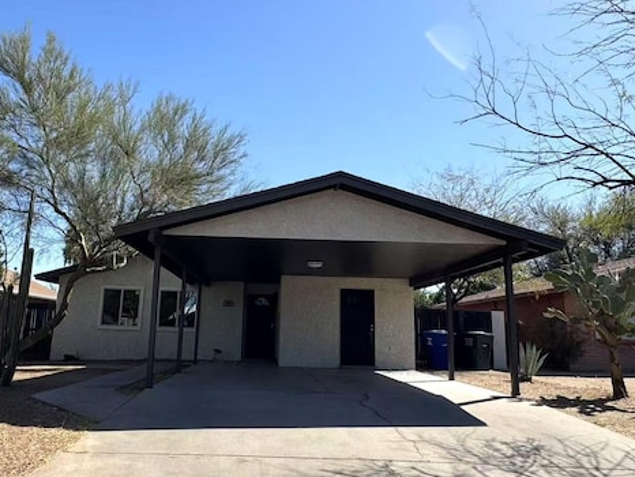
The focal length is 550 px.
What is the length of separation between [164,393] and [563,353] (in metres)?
14.2

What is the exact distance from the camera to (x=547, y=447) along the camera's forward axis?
21.0 ft

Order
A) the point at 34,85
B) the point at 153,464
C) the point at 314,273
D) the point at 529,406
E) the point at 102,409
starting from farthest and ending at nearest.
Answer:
the point at 314,273
the point at 34,85
the point at 529,406
the point at 102,409
the point at 153,464

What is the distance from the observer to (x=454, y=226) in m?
9.96

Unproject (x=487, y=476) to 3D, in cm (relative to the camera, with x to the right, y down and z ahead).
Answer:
(151, 214, 517)

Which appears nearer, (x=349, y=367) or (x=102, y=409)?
(x=102, y=409)

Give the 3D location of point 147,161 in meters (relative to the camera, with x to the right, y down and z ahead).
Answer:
(-4.34, -1.97, 13.75)

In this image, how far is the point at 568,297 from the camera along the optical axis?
19.2m

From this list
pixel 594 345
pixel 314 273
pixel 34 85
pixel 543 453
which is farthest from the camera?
pixel 594 345

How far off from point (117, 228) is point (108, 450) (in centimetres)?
454

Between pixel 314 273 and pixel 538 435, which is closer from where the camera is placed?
pixel 538 435

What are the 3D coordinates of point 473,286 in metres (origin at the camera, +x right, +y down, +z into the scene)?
(7.54, 2.34, 27.69)

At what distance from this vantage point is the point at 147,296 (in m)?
17.2

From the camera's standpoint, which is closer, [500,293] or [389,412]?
[389,412]

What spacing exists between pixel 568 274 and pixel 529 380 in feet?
13.3

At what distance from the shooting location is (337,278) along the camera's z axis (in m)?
15.2

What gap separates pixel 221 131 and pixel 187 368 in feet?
20.3

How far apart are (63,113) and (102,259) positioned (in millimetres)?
4246

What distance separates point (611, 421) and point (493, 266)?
4.22m

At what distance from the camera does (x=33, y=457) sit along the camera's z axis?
5068mm

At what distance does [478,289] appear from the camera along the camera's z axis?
29132mm

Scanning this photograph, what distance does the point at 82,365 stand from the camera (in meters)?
15.2

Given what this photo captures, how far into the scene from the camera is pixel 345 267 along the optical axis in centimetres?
1351
